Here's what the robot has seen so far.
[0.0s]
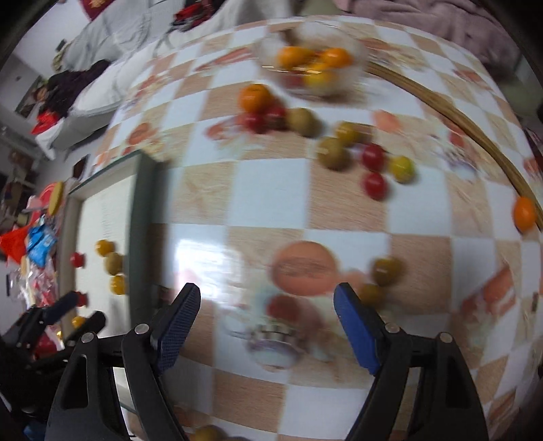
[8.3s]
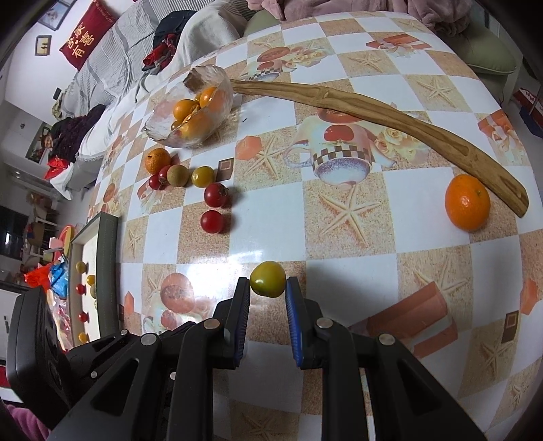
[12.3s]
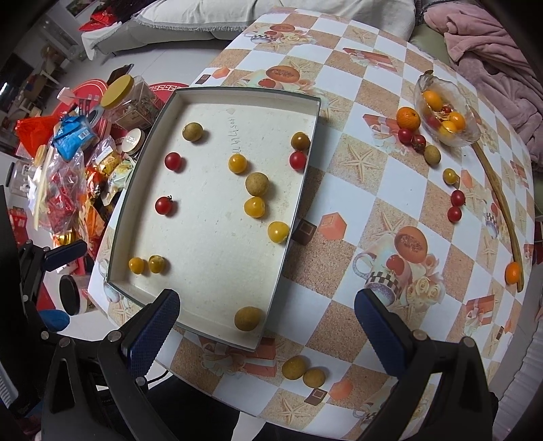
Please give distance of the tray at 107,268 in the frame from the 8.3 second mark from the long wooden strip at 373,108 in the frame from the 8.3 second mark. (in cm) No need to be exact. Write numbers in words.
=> Thirty-eight centimetres.
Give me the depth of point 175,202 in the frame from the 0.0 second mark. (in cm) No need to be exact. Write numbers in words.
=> Twenty centimetres.
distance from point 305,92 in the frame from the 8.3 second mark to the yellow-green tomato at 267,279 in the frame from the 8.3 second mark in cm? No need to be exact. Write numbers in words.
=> Eighteen centimetres.
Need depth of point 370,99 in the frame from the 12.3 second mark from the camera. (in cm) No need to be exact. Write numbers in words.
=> Twenty-three centimetres.
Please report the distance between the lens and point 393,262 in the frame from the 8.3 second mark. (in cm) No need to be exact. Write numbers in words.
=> Twelve centimetres.
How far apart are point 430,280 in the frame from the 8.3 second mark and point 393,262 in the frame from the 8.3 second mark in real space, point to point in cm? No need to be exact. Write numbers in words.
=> Three centimetres.
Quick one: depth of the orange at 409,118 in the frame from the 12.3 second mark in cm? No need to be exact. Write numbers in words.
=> Twenty centimetres.
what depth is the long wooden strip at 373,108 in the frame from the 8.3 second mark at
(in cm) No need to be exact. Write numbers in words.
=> Fourteen centimetres.
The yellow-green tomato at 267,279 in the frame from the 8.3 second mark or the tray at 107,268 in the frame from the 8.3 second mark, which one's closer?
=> The yellow-green tomato.
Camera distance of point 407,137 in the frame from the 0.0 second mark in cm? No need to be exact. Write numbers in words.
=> Fifteen centimetres.
